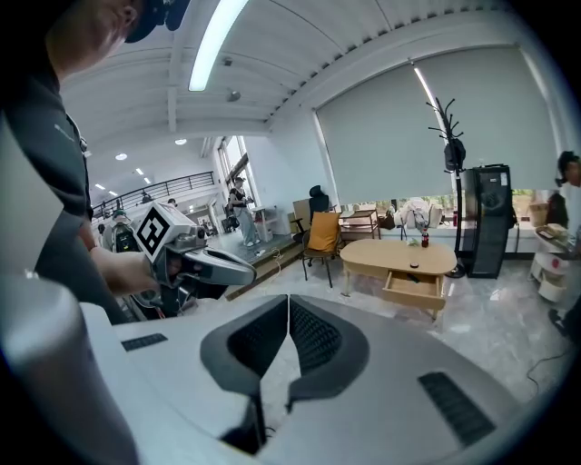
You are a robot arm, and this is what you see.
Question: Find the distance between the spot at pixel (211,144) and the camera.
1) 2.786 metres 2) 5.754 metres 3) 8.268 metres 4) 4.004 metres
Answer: 2)

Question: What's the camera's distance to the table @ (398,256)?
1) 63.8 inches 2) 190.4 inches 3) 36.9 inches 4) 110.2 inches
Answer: 3)

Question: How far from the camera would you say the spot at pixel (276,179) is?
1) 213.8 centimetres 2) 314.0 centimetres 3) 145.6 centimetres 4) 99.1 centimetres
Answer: 2)

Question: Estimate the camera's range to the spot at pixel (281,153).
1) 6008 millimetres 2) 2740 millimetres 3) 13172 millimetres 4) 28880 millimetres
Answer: 2)

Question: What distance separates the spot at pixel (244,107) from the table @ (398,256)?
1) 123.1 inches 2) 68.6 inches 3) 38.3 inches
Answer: 1)

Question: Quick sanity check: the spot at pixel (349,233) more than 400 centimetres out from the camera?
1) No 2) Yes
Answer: 1)

